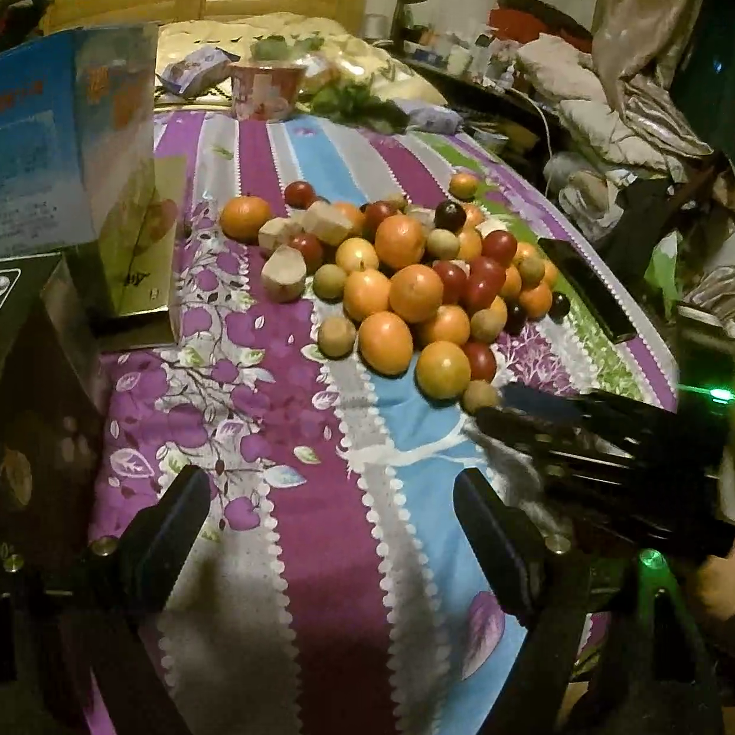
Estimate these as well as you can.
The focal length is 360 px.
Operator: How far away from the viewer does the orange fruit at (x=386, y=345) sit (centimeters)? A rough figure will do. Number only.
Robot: 22
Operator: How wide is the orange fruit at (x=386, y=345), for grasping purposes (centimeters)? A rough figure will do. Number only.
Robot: 3
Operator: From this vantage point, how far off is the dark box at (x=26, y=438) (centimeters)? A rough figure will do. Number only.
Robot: 9
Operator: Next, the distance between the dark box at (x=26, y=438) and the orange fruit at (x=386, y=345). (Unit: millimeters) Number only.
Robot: 195
